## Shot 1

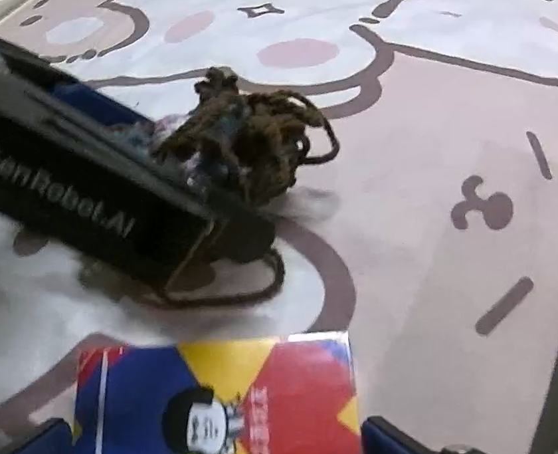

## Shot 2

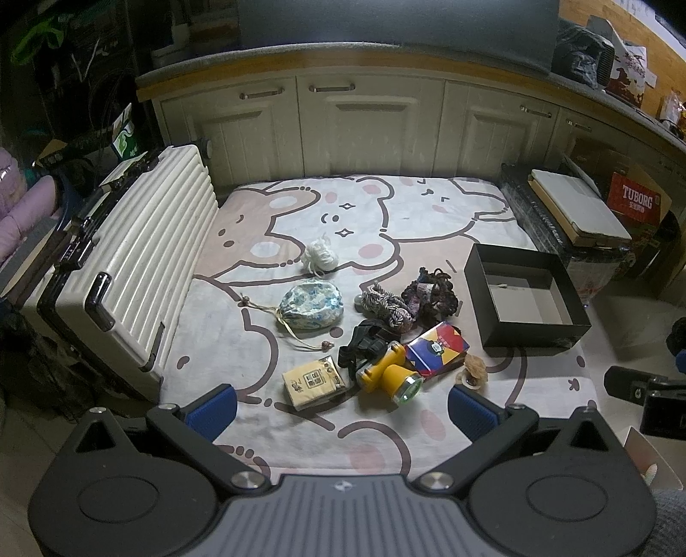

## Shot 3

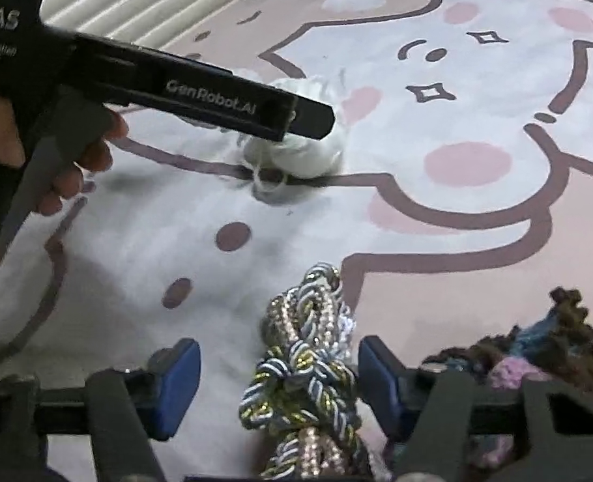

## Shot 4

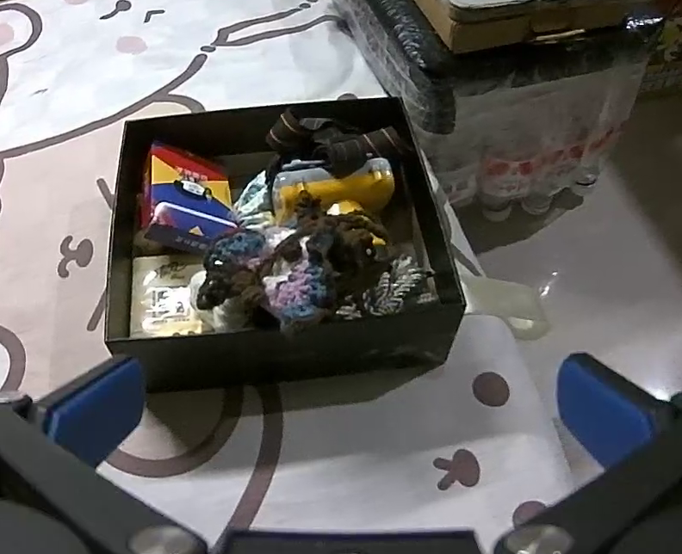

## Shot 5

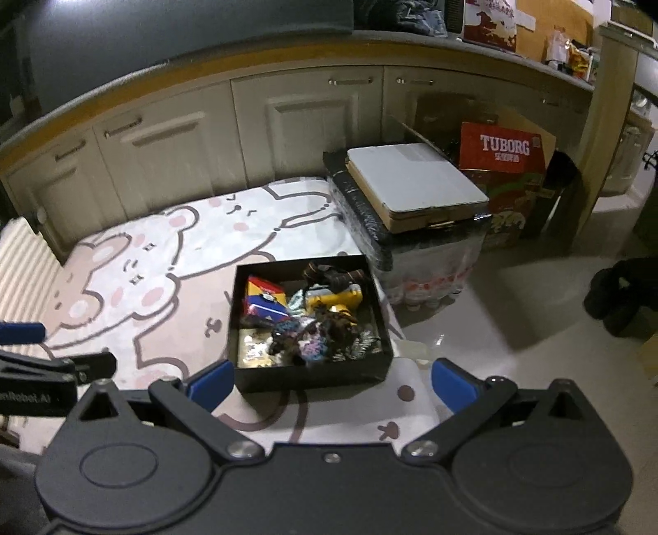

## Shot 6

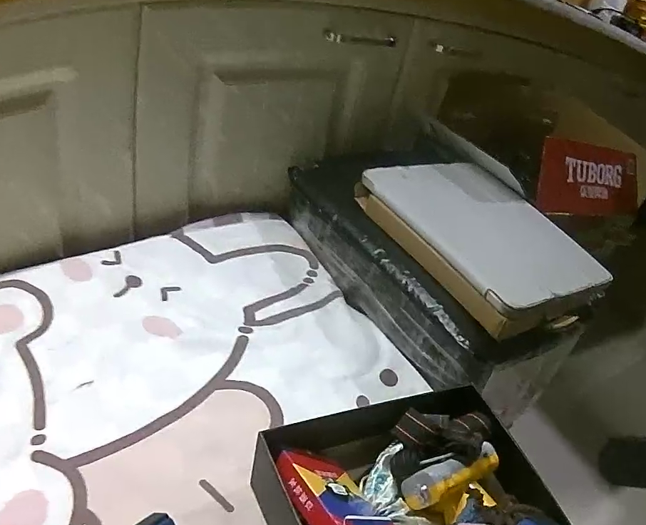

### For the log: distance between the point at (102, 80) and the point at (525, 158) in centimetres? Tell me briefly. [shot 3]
Approximately 23 centimeters.

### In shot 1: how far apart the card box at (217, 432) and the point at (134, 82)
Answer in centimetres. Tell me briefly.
Around 25 centimeters, point to point.

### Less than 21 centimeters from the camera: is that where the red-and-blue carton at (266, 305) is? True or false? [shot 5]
False

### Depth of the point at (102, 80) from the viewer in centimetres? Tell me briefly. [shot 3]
Approximately 15 centimeters.

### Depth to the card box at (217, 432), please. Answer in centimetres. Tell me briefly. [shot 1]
Depth: 12 centimeters.

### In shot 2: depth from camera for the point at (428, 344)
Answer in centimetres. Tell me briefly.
Roughly 46 centimeters.

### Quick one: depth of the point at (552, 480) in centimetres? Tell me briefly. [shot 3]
Around 5 centimeters.

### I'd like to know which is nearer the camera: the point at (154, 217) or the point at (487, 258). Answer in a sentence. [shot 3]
The point at (487, 258) is nearer.

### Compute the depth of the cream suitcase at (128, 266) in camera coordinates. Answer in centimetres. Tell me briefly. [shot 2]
Around 40 centimeters.

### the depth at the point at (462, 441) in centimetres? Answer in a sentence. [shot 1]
It's roughly 15 centimeters from the lens.

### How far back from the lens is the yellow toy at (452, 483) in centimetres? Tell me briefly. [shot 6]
Approximately 34 centimeters.

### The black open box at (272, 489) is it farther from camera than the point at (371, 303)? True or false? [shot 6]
False

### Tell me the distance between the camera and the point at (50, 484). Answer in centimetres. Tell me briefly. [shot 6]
Estimated at 35 centimeters.

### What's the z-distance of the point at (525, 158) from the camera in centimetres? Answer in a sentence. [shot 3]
That's 26 centimeters.

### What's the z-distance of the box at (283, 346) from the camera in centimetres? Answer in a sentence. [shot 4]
I'd estimate 35 centimeters.

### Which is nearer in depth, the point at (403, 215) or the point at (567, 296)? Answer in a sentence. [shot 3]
Pretty sure it's the point at (567, 296).

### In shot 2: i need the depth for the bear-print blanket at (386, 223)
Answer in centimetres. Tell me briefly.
About 67 centimeters from the camera.

